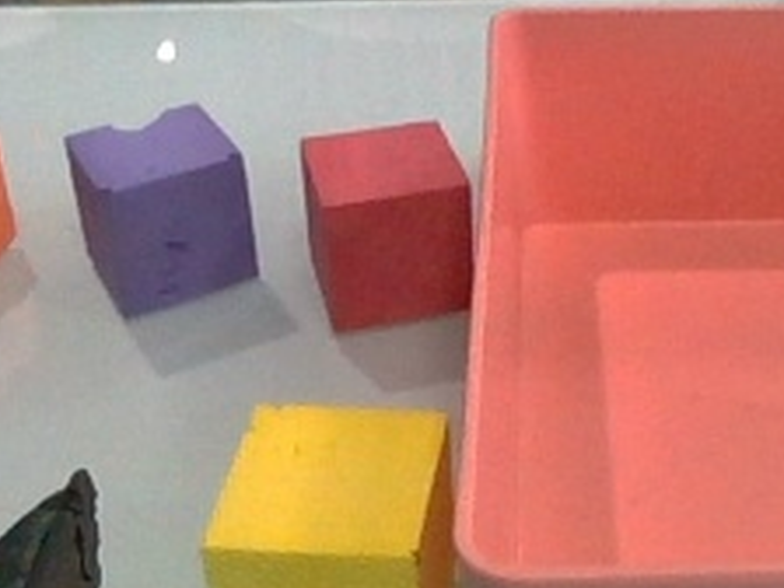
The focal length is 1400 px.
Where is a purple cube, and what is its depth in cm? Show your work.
Pixel: (166, 211)
Edges: (145, 127), (189, 300)
Apparent span = √((189 - 145)² + (300 - 127)²) = 179 px
Real span ≈ 7.5 cm
Depth = focal length · real span / apparent span = 1400 · 7.5 / 179 = 58.7 cm
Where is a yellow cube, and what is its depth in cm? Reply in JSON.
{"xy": [330, 554], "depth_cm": 37.8}
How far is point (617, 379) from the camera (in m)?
0.540
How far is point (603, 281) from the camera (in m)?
0.596
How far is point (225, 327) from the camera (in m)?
0.579
